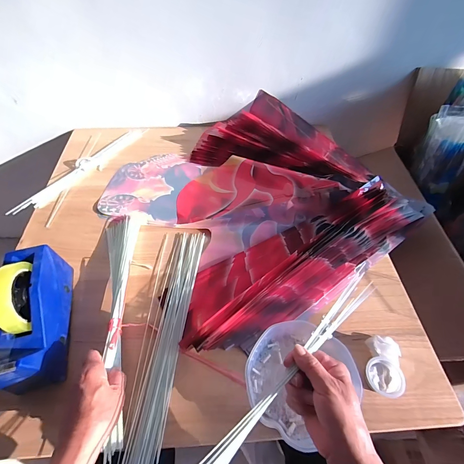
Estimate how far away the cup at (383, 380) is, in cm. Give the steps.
Edge pixels: (385, 358), (385, 396)
True size ~ 6.0 cm
Size in the image = 396 - 358 = 38 px
Focal length ~ 270 px
Distance from the camera = focal length * true size / size in the image = 270 * 6.0 / 38 = 42.6 cm
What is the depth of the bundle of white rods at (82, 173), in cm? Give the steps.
Edge pixels: (13, 214), (141, 129)
True size ~ 40.2 cm
Size in the image = sqrt((141 - 13)**2 + (214 - 129)**2) = 154 px
Distance from the camera = focal length * true size / size in the image = 270 * 40.2 / 154 = 70.5 cm
